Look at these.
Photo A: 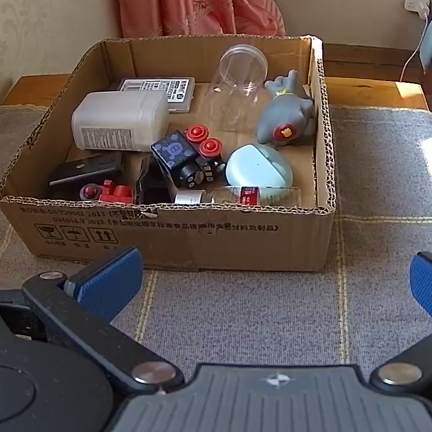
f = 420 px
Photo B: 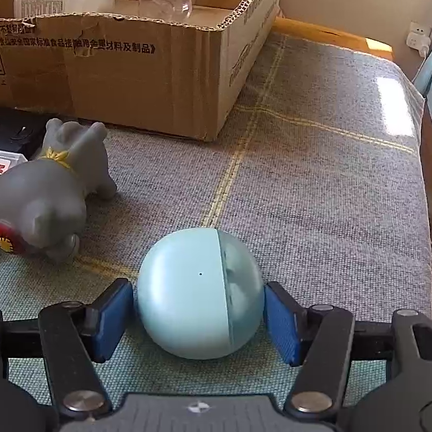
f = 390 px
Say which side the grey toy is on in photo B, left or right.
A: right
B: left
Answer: B: left
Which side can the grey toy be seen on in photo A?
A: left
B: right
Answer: B: right
